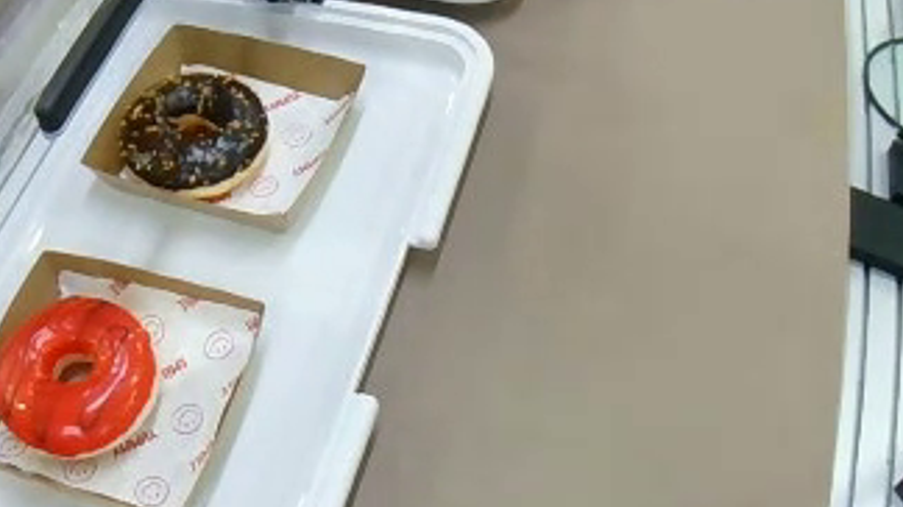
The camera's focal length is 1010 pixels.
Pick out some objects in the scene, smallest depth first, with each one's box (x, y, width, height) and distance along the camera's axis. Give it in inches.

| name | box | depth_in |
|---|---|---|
| chocolate frosted donut | [120, 72, 148, 129] | 24.2 |
| brown cardboard box | [84, 25, 281, 206] | 26.1 |

